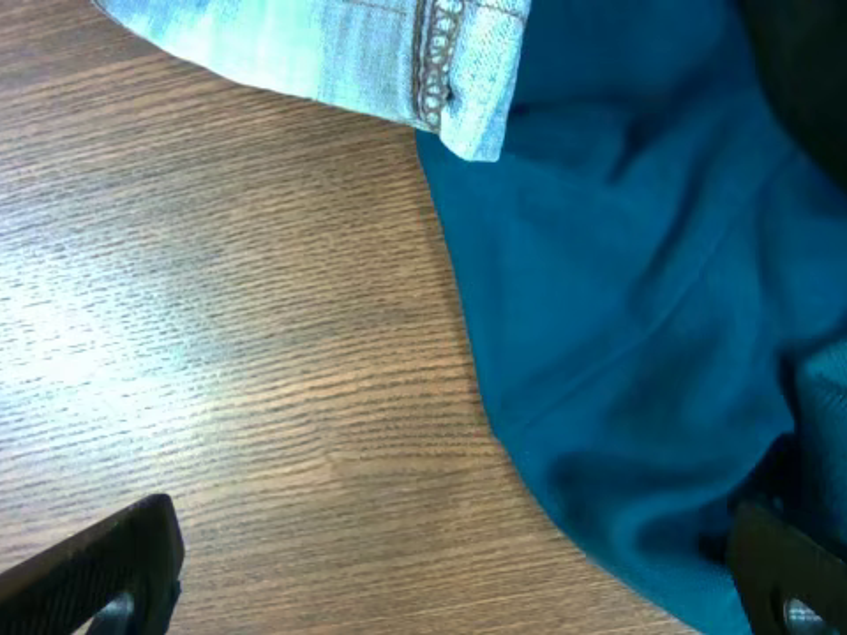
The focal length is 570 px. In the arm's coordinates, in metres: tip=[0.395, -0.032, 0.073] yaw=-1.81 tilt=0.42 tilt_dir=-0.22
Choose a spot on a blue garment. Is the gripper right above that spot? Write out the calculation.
Blue garment: at (671, 261)
Going straight down, the gripper lands at: (470, 426)
Offset right in the picture: about 0.054 m
Offset up in the picture: about 0.049 m
Picture right, in the arm's axes = (cos(yaw), sin(yaw)) = (cos(-1.81), sin(-1.81)) = (-0.237, -0.972)
Picture up, in the arm's axes = (-sin(yaw), cos(yaw)) = (0.972, -0.237)
Move = offset right * picture right + offset up * picture up = 0.054 * (-0.237, -0.972) + 0.049 * (0.972, -0.237) = (0.035, -0.064) m
Target = tip + move = (0.395, -0.032) + (0.035, -0.064) = (0.430, -0.096) m
Distance to move = sqrt(0.035^2 + (-0.064)^2) = 0.073 m
Lined up (within 0.02 m)? 0.073 >= 0.02, so no
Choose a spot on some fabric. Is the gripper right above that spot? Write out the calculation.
Fabric: at (364, 69)
Going straight down, the gripper lands at: (470, 426)
Offset right in the picture: about -0.029 m
Offset up in the picture: about 0.101 m
Picture right, in the arm's axes = (cos(yaw), sin(yaw)) = (cos(-1.81), sin(-1.81)) = (-0.237, -0.972)
Picture up, in the arm's axes = (-sin(yaw), cos(yaw)) = (0.972, -0.237)
Move = offset right * picture right + offset up * picture up = -0.029 * (-0.237, -0.972) + 0.101 * (0.972, -0.237) = (0.105, 0.004) m
Target = tip + move = (0.395, -0.032) + (0.105, 0.004) = (0.500, -0.028) m
Distance to move = sqrt(0.105^2 + 0.004^2) = 0.105 m
Lined up (within 0.02 m)? 0.105 >= 0.02, so no
